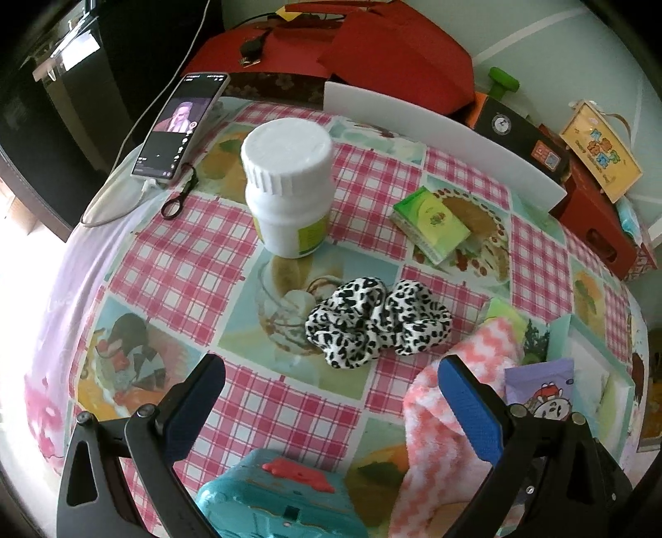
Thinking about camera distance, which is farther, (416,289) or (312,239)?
(312,239)

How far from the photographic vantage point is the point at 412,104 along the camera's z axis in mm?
263

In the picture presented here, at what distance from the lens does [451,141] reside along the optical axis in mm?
282

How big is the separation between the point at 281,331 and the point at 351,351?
0.06 meters

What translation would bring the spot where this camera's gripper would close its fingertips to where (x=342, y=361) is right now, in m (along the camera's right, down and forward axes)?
(0.008, 0.014, 0.024)

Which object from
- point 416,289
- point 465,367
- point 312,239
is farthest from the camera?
point 312,239

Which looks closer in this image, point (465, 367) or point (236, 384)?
point (465, 367)

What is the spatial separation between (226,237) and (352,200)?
120 mm

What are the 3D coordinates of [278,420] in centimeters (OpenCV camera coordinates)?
(-3.6, 9.5, 15.8)

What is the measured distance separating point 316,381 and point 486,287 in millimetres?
176

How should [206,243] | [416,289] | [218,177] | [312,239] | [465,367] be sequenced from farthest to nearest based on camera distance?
[218,177], [206,243], [312,239], [416,289], [465,367]

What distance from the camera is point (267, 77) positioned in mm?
376

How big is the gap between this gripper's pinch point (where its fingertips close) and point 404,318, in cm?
5.4

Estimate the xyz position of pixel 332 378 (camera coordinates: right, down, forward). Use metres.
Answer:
(0.001, 0.067, 0.172)

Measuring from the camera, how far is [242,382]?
0.542 feet

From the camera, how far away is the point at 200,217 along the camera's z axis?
0.21 metres

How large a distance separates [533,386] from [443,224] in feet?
0.49

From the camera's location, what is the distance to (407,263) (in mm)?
211

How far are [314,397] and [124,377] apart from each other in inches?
6.29

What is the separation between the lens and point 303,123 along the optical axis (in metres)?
0.12

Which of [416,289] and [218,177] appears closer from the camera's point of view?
[416,289]

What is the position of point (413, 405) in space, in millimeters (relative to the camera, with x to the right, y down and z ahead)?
(56, 82, 152)

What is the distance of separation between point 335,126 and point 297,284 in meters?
0.20

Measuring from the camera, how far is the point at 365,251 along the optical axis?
21.2 centimetres

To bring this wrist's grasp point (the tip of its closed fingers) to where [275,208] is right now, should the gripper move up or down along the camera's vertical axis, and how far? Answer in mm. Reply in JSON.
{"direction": "up", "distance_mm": 78}

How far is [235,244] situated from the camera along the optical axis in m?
0.21

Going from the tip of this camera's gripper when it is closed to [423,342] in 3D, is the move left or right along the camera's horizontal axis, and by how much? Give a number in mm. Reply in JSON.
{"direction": "right", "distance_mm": 58}
